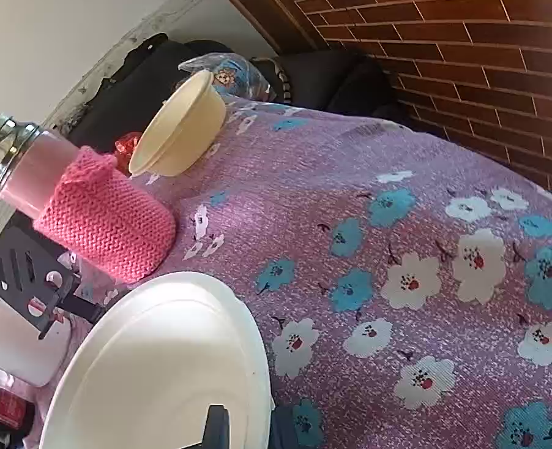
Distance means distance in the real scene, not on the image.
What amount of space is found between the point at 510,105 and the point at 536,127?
2.79 inches

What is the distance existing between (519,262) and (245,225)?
161 mm

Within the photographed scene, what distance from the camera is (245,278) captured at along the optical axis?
0.684 feet

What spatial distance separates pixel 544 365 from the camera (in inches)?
3.48

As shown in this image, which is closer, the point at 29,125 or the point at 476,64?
the point at 29,125

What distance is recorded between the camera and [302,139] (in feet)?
0.873

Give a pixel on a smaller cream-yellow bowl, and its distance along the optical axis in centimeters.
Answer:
(183, 126), 35.8 centimeters

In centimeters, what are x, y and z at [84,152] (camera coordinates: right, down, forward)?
(-14.6, -6.4, 26.6)

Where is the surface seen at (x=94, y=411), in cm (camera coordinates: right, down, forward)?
(-9.9, 9.8, 16.9)

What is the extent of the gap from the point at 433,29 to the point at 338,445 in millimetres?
816

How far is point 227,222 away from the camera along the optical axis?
253 mm

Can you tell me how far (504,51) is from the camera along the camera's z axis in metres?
0.568

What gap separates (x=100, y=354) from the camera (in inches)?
7.07

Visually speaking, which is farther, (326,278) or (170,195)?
(170,195)

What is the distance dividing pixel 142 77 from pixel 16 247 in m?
1.176

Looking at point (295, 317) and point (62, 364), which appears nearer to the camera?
point (295, 317)

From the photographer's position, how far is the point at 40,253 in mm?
259

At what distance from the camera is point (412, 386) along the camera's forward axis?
0.366 feet
